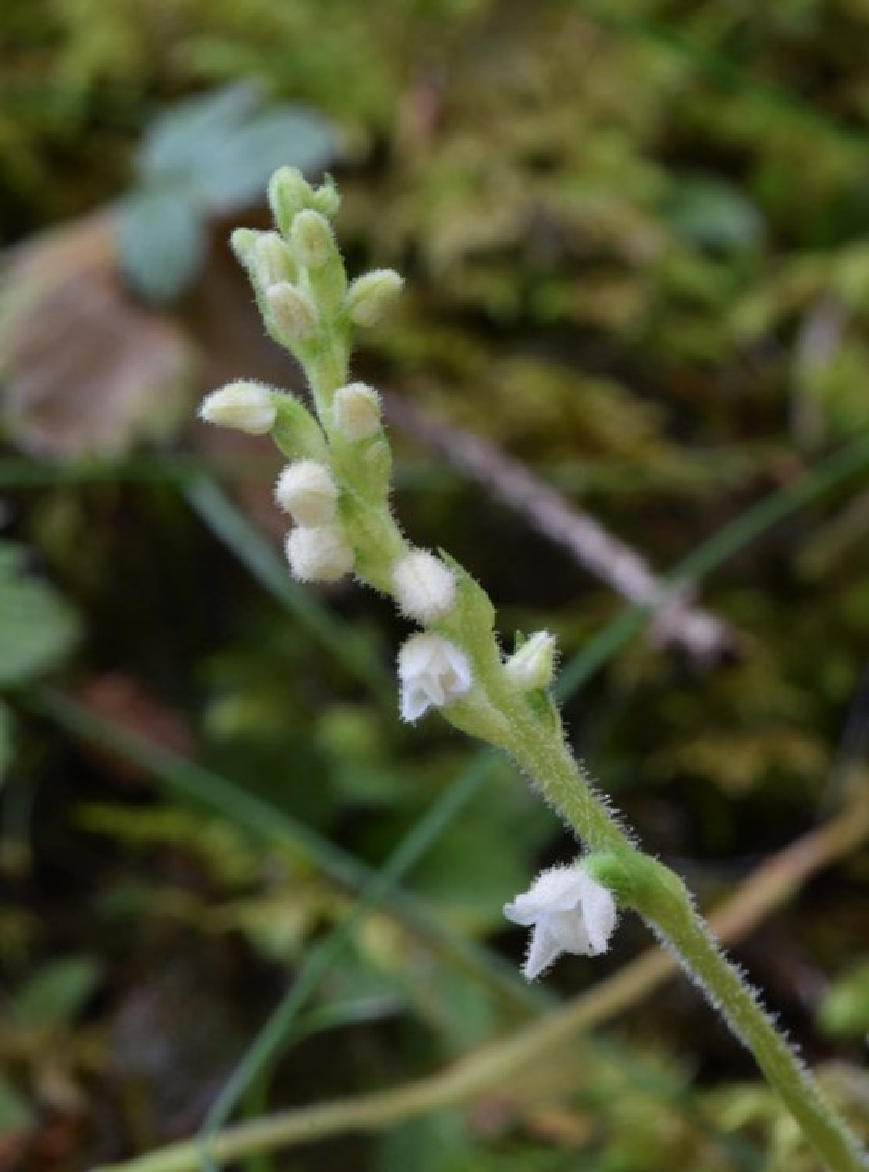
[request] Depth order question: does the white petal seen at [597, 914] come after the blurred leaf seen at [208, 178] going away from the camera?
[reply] No
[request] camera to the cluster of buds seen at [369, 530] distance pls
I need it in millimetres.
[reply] About 115 millimetres from the camera.
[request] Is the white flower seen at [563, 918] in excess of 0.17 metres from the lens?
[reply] No
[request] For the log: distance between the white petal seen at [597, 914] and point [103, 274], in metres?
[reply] Best guess: 0.139 metres.
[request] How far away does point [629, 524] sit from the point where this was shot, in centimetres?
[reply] Looks like 23.5 centimetres.
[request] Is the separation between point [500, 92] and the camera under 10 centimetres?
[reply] No
